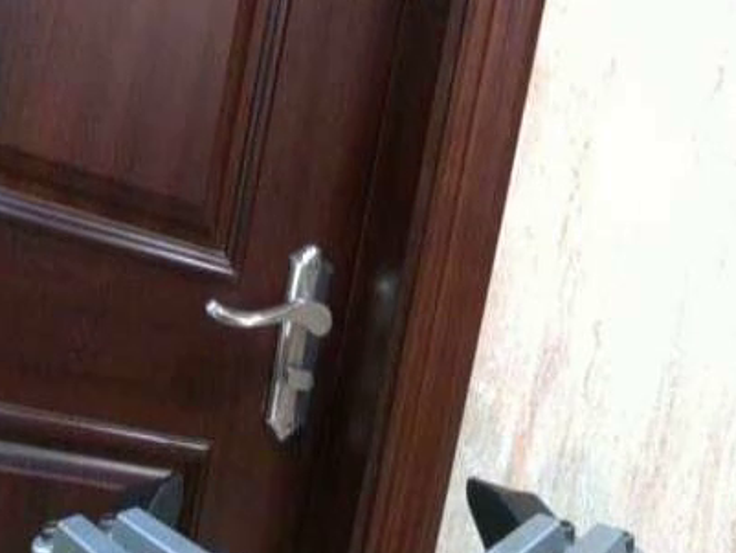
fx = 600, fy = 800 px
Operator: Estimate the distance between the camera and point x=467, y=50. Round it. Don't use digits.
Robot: fifty-four centimetres
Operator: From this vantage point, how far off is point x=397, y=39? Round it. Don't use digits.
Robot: sixty-one centimetres
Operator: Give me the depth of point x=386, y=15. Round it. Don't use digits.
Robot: sixty-one centimetres
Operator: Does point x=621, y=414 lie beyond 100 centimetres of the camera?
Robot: no
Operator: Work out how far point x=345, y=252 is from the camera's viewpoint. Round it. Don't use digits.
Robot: sixty centimetres
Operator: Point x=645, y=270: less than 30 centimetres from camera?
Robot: no
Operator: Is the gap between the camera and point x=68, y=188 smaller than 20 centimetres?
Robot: no
